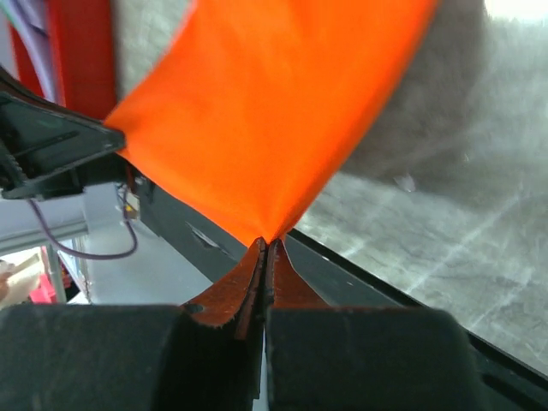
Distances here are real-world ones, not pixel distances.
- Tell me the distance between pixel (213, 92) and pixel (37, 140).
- 0.146 metres
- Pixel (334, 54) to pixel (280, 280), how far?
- 0.168 metres
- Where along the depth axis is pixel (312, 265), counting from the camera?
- 0.281 metres
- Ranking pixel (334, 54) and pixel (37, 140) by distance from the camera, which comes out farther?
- Pixel (37, 140)
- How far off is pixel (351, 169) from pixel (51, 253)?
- 1.260 metres
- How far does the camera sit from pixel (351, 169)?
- 0.235 metres
